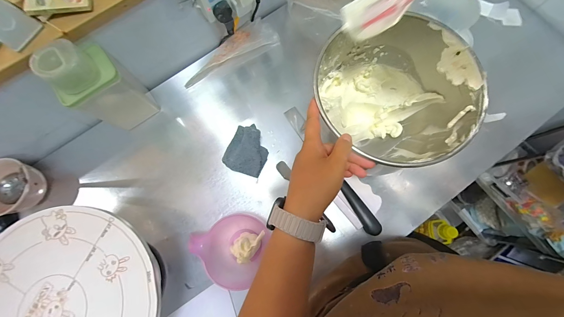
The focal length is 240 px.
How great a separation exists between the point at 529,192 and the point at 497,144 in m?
0.209

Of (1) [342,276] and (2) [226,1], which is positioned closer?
(1) [342,276]

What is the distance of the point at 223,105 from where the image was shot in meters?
0.968

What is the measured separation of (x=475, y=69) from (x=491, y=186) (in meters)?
0.613

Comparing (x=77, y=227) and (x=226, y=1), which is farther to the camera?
(x=226, y=1)

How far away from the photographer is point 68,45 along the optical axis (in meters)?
0.371

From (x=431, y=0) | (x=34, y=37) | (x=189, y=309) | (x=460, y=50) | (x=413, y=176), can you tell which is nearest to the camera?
(x=460, y=50)

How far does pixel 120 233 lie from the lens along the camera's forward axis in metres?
0.360

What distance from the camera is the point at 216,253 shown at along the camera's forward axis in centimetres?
45.0

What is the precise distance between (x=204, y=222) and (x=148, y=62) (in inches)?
14.17

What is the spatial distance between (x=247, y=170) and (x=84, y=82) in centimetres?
31.3

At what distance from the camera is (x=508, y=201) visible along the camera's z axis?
2.460 ft

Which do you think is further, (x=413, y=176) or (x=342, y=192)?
(x=413, y=176)

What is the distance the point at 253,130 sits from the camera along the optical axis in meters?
0.515

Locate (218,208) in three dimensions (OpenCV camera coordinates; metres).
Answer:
(-0.135, 0.105, 0.509)

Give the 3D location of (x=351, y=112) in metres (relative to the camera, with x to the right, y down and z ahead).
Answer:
(0.148, -0.098, 0.513)

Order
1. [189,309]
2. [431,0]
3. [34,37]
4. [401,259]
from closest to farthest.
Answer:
[401,259] → [34,37] → [189,309] → [431,0]

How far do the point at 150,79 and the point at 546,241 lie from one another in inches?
46.54

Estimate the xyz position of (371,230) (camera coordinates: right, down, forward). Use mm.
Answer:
(176, 142, 474)

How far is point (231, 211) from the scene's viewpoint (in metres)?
0.504

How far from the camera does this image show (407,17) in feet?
1.170

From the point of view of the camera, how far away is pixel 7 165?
508 millimetres

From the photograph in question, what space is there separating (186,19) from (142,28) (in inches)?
3.41
